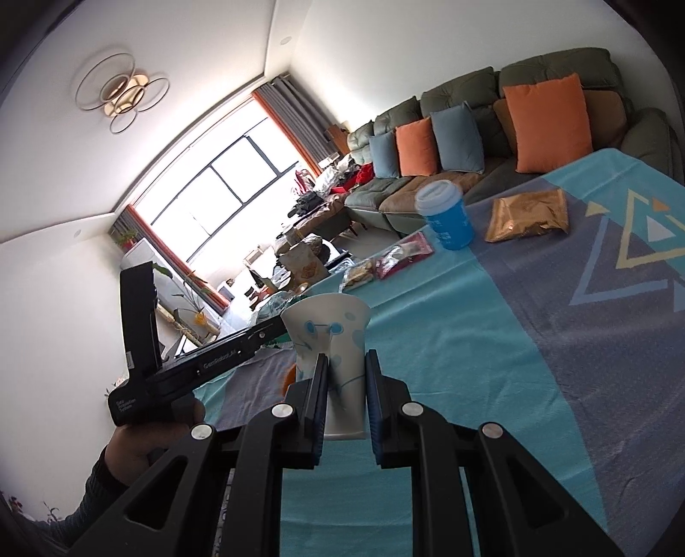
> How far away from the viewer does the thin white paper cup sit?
12 cm
